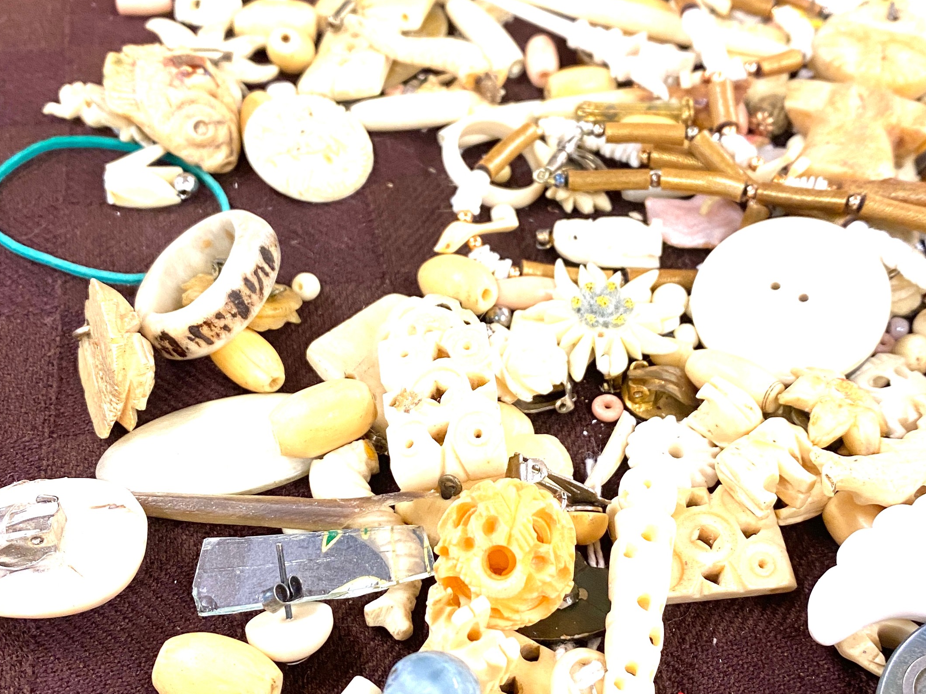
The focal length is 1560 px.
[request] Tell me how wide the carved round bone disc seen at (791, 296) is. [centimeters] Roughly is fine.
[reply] 3
